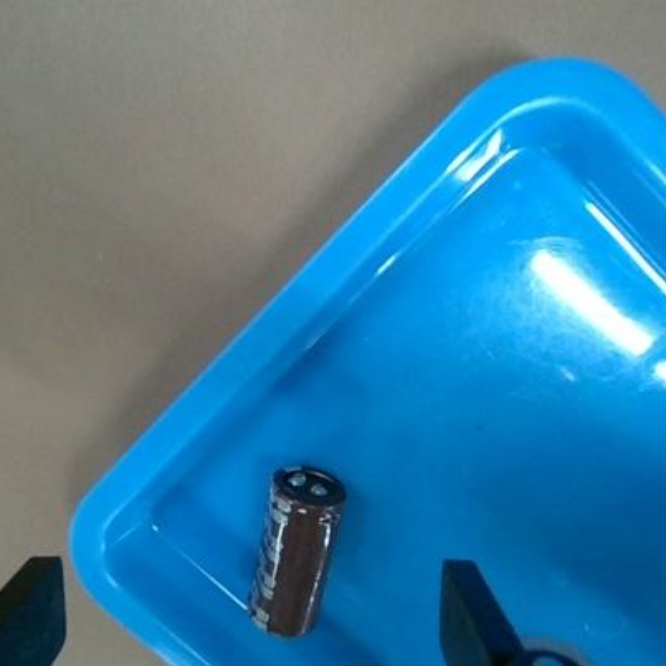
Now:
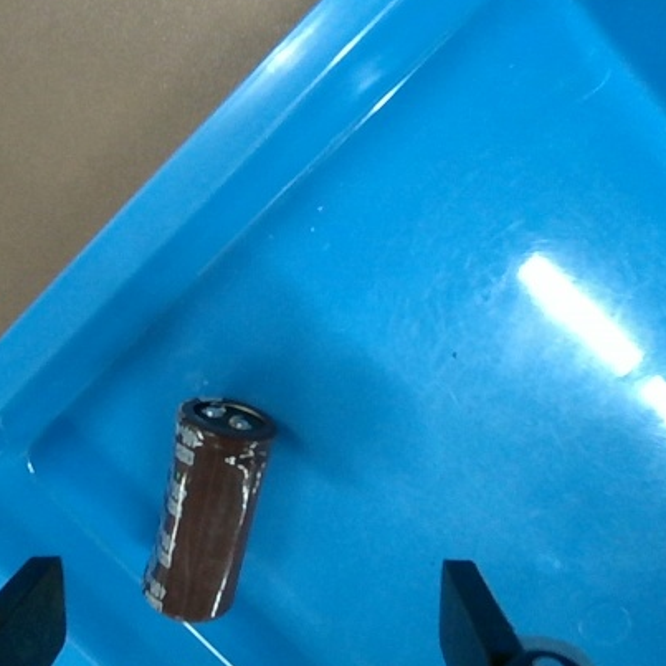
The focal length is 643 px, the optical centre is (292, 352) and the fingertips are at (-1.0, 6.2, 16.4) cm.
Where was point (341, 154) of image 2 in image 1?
[392, 278]
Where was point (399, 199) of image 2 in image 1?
[437, 310]
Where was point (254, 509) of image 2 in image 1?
[332, 553]
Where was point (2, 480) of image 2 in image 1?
[136, 539]
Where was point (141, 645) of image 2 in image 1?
[250, 657]
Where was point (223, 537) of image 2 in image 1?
[310, 576]
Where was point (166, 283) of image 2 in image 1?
[264, 384]
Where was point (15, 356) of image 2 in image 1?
[152, 448]
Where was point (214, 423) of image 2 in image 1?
[299, 492]
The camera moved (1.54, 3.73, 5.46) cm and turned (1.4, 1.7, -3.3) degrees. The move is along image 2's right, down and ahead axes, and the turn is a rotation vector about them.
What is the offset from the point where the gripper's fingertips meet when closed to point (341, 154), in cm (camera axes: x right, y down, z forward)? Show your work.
Same point in image 1: (392, 278)
Lens distortion: small
Corrected for the turn = (392, 278) rotated by (-1.4, -1.7, 3.3) degrees = (376, 299)
Shift in y = 299 − 154 = 145 px
Pixels from centre = 299 − 352 = -53 px
Depth = (focal length × move down − pixels from centre × move ahead) ÷ shift = (643 × 3.73 − (-53) × 5.46) ÷ 145 = (2398.39 − (-289.38)) ÷ 145 = 2687.77 ÷ 145 = 18.5 cm
Right of the camera = (x − centre x) × depth ÷ focal length = (341 − 292) × 18.5 ÷ 643 = 1.4 cm
Down from the camera = (y − centre y) × depth ÷ focal length = (154 − 352) × 18.5 ÷ 643 = -5.7 cm
Offset = (right, down, depth) − fingertips = (1.4, -5.7, 18.5) − (-1.0, 6.2, 16.4) = (2.4, -11.9, 2.1) cm
If I closed now, would that point be between the fingertips? no
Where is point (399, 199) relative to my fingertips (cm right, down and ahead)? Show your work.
Same point in image 1: (437, 310)
Lens distortion: small
Corrected for the turn = (437, 310) rotated by (-1.4, -1.7, 3.3) degrees = (419, 334)
Shift in y = 334 − 199 = 135 px
Pixels from centre = 334 − 352 = -18 px
Depth = (focal length × move down − pixels from centre × move ahead) ÷ shift = (643 × 3.73 − (-18) × 5.46) ÷ 135 = (2398.39 − (-98.28)) ÷ 135 = 2496.67 ÷ 135 = 18.5 cm
Right of the camera = (x − centre x) × depth ÷ focal length = (399 − 292) × 18.5 ÷ 643 = 3.1 cm
Down from the camera = (y − centre y) × depth ÷ focal length = (199 − 352) × 18.5 ÷ 643 = -4.4 cm
Offset = (right, down, depth) − fingertips = (3.1, -4.4, 18.5) − (-1.0, 6.2, 16.4) = (4.1, -10.6, 2.1) cm
If I closed now, would that point be between the fingertips? no
